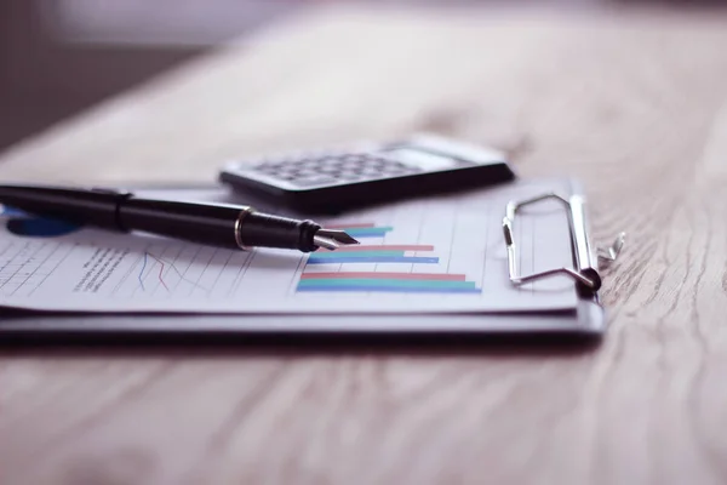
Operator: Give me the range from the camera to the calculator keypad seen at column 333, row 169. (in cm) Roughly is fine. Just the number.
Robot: 59
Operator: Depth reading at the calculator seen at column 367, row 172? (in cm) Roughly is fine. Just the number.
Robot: 59
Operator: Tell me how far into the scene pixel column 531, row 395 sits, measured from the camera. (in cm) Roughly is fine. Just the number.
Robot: 41
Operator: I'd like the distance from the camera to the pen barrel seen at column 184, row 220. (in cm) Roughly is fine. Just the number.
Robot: 51
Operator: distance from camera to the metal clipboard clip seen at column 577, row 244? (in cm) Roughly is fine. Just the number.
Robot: 50
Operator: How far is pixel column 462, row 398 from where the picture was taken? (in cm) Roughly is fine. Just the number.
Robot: 41
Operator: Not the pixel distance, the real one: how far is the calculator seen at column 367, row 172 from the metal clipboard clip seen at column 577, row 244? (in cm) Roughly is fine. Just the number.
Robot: 12
